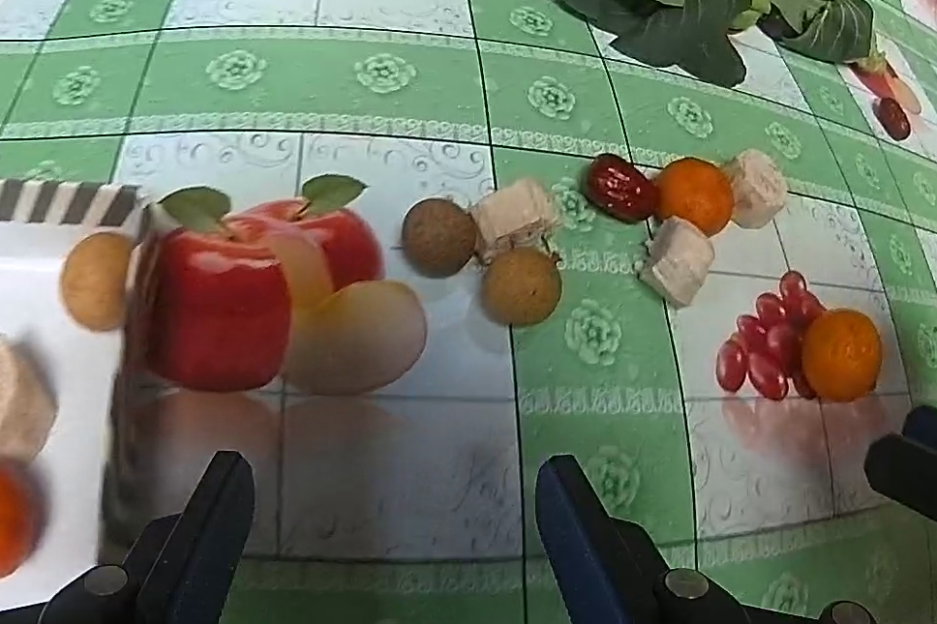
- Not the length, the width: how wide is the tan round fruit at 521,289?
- 0.023 m
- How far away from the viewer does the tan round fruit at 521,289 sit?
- 0.165 m
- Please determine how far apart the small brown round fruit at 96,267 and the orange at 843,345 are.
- 0.238 m
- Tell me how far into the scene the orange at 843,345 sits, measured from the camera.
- 0.163 m
